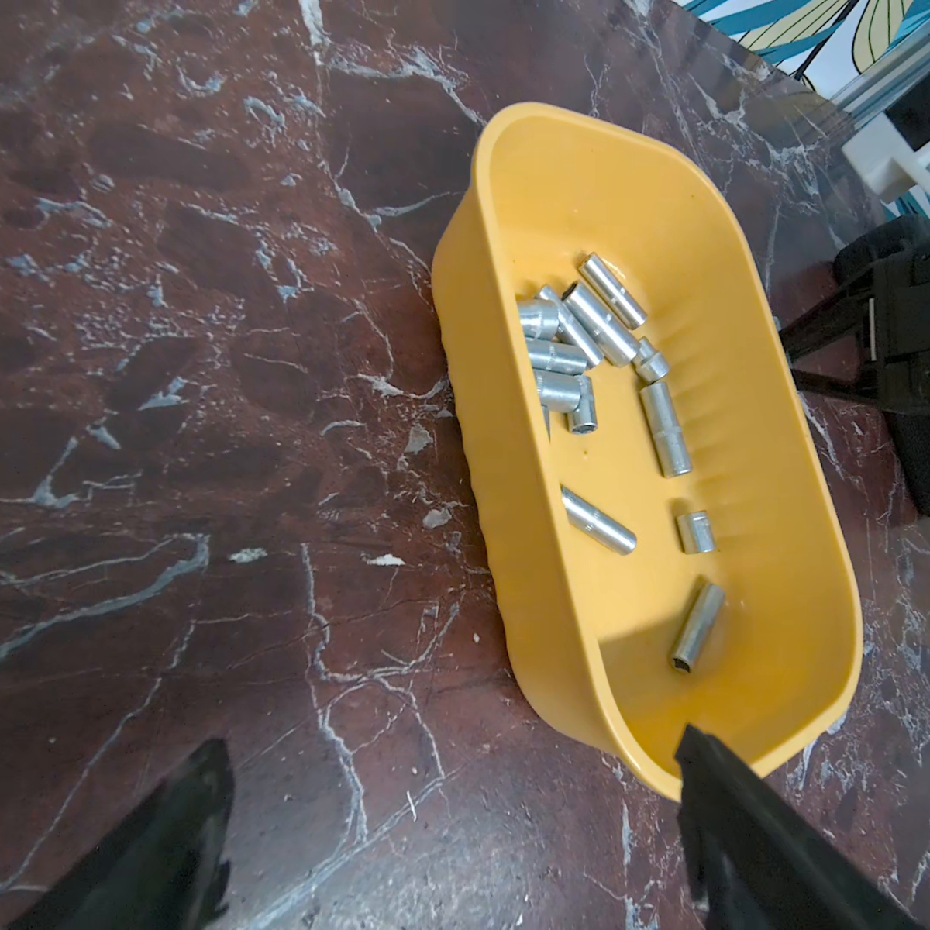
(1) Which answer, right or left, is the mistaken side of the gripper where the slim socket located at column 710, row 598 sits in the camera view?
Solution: left
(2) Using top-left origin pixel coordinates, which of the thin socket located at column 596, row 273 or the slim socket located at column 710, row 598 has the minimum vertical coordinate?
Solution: the thin socket
